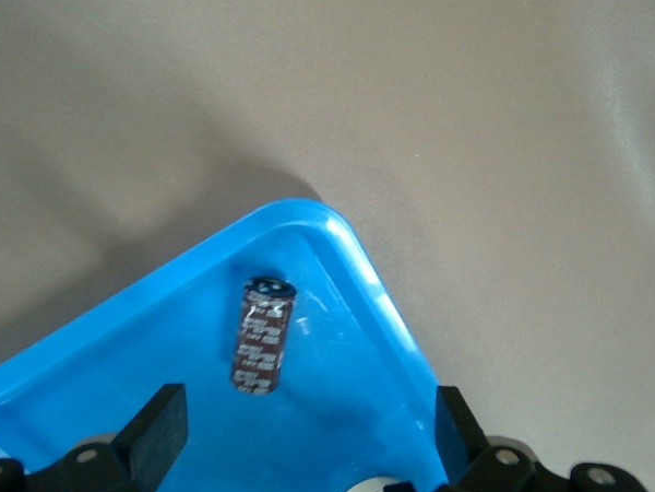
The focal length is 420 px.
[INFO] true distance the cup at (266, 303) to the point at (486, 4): No cup visible
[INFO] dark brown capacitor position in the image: (261, 337)
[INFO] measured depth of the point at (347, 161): 24.0 cm
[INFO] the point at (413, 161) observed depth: 24.8 cm
